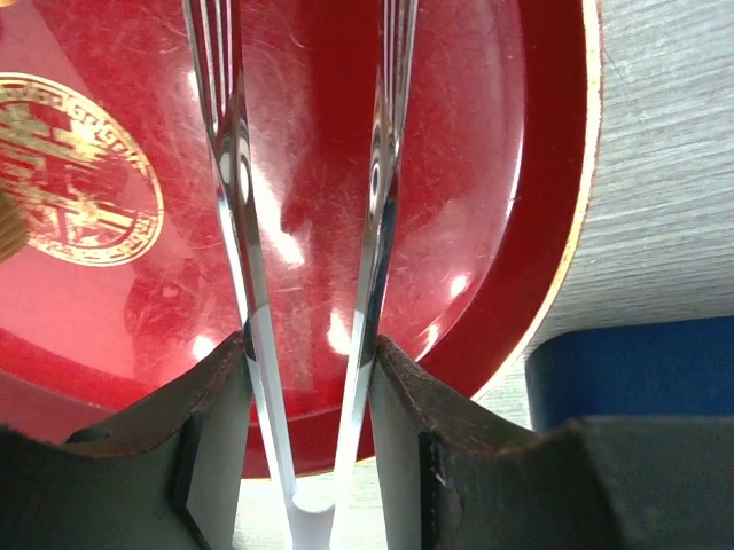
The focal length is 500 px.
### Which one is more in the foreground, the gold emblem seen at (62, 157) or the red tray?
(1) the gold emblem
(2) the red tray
(1) the gold emblem

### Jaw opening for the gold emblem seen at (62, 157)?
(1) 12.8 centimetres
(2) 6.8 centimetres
(2) 6.8 centimetres

